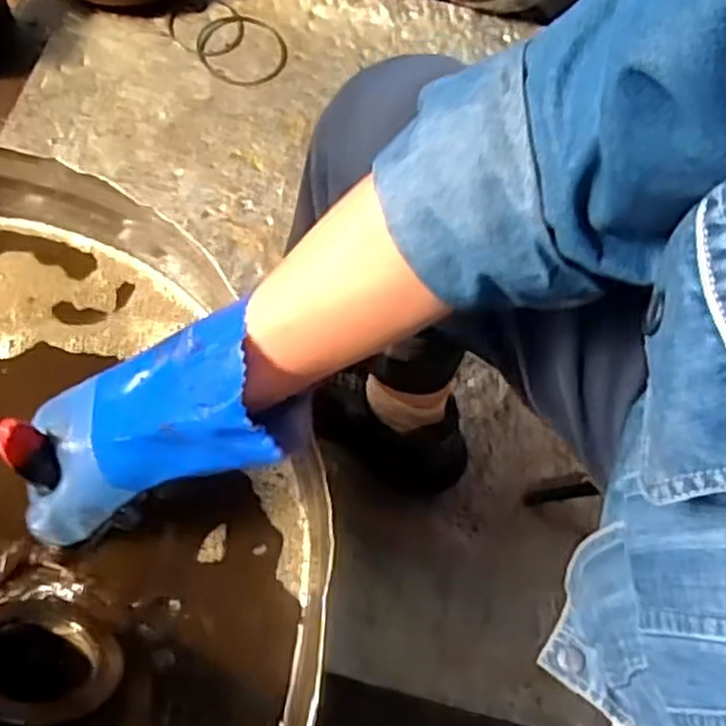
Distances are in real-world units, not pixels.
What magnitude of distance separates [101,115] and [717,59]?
95.9 cm

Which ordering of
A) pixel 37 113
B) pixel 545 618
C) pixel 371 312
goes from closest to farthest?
pixel 371 312, pixel 545 618, pixel 37 113

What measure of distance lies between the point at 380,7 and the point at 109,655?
1.06 meters

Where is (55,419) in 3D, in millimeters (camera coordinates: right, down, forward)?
(-187, 34, 430)

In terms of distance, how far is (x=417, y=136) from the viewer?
329 mm

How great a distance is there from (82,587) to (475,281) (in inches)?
13.17

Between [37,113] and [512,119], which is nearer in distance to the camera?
[512,119]

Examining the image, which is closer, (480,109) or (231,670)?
(480,109)

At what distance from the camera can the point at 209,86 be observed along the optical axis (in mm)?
1064

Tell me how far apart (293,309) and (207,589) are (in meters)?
0.25

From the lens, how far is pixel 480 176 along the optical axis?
0.31 metres

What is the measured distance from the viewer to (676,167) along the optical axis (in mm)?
269

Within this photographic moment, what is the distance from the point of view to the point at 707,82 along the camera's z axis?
0.24 metres

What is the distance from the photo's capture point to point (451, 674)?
2.687 feet

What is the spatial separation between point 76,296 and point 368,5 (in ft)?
2.69

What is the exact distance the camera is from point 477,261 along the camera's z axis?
1.076 feet

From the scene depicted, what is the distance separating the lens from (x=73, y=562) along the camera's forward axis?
19.32 inches

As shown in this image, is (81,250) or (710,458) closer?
(710,458)

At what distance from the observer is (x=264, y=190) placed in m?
1.02

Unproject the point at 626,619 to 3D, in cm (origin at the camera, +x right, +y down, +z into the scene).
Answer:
(11.7, 11.7, 37.8)

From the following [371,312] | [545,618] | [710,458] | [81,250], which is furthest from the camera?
[545,618]

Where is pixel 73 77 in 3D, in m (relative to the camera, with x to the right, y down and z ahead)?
(-0.424, -0.419, 1.016)

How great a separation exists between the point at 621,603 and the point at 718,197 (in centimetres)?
20.8
